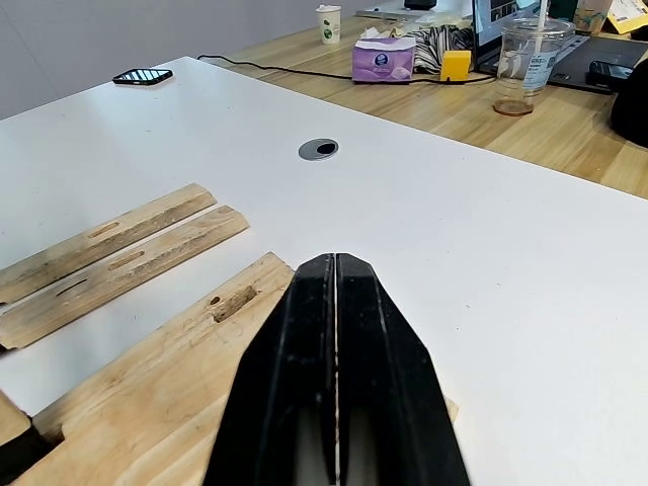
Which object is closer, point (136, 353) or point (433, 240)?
point (136, 353)

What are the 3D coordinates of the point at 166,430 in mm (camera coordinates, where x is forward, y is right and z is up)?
(176, -93, -100)

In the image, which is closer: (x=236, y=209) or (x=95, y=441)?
(x=95, y=441)

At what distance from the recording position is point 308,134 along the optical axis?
495mm

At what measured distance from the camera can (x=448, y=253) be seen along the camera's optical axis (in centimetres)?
28.8

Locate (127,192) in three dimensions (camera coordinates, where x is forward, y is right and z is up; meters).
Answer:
(0.421, -0.277, 0.085)

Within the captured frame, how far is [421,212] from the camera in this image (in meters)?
0.33

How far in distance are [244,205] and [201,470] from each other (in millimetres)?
278

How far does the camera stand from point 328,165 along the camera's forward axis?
0.42 meters

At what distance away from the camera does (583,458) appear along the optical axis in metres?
0.17

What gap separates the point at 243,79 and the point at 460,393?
773 mm

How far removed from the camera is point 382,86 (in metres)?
0.64

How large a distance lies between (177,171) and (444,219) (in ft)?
1.23

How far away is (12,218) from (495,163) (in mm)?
634

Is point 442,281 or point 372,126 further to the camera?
point 372,126

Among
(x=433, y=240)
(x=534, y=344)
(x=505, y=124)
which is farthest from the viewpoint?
(x=505, y=124)

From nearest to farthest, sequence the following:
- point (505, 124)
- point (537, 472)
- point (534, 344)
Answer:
point (537, 472), point (534, 344), point (505, 124)

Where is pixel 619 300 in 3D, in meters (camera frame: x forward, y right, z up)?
(0.236, 0.223, -0.035)

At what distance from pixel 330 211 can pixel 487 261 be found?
168 millimetres

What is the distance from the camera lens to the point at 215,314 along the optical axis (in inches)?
9.10

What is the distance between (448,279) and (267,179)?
0.26 m

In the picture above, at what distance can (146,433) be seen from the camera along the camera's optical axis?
0.18 m

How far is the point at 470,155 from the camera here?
0.40 metres
